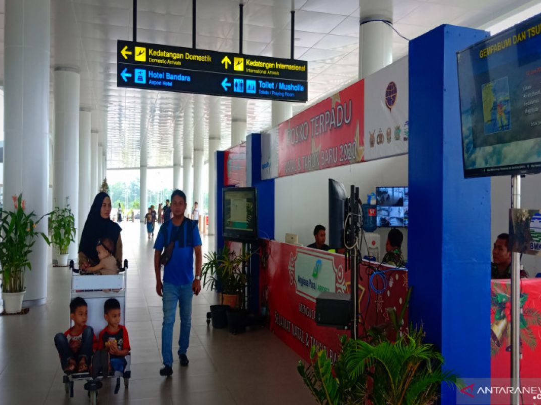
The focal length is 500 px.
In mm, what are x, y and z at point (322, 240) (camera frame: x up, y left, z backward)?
(-527, -719, -6902)

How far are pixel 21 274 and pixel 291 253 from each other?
4015mm

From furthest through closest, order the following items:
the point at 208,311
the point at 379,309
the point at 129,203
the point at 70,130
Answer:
the point at 129,203
the point at 70,130
the point at 208,311
the point at 379,309

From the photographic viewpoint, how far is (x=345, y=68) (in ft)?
36.8

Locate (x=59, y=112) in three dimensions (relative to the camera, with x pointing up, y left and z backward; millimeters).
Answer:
(2054, 4785, -11537)

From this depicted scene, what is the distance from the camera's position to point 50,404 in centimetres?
380

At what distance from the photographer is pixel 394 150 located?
3.55 metres

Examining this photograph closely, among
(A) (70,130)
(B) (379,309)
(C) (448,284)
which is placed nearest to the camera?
(C) (448,284)

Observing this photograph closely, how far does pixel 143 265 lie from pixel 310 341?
27.1ft

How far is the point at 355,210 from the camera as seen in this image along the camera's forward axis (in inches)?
133

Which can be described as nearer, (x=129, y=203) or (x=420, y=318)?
(x=420, y=318)

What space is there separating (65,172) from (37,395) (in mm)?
8677

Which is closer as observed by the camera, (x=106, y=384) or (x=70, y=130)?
(x=106, y=384)

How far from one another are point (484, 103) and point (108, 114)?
53.2 feet

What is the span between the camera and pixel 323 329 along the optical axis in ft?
15.1

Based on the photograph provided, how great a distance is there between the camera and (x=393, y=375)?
2544 millimetres

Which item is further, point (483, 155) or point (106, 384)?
point (106, 384)

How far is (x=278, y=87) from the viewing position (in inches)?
273

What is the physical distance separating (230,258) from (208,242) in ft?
41.1

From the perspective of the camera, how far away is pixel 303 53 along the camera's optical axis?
10.1 m

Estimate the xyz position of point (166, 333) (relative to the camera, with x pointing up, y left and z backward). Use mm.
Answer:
(-1152, 913, -4426)

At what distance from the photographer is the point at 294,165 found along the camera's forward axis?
18.6ft

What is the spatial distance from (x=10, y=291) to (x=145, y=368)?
10.8ft
